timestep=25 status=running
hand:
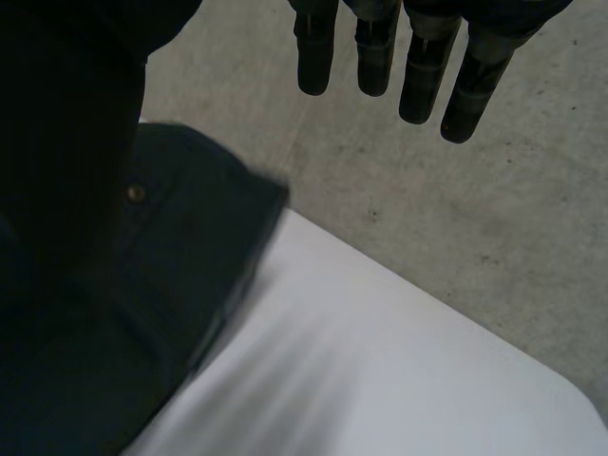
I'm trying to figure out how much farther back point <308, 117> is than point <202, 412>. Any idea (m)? 0.373 metres
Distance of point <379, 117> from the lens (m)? 0.657 metres
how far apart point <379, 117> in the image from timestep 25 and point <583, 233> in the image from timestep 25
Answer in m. 0.370 metres
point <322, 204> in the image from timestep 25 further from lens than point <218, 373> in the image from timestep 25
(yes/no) yes
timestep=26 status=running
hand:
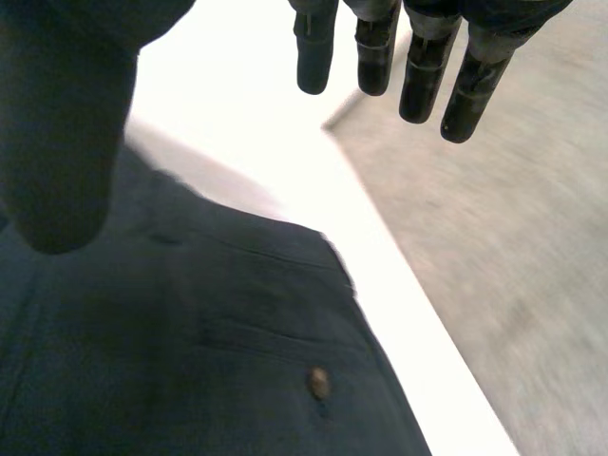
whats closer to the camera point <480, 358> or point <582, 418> point <582, 418>
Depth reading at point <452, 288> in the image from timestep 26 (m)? 0.620 metres
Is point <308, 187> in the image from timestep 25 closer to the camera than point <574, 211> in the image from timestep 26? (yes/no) no
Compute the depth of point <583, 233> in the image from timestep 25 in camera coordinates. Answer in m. 0.573 metres
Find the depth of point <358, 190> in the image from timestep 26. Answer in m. 0.786 metres
